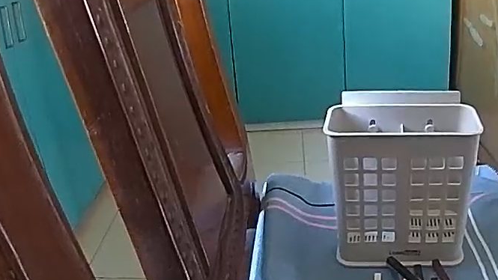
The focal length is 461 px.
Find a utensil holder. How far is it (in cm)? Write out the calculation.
Location: (404, 194)
Opposite edges: (333, 180), (473, 178)
Apparent size = √((473 - 333)² + (180 - 178)²) = 140 px
Actual size ≈ 13.4 cm
Depth = focal length × actual size / apparent size = 461 × 13.4 / 140 = 44.1 cm
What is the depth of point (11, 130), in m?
0.13
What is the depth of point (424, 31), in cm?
170.3
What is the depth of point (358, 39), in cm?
170.6
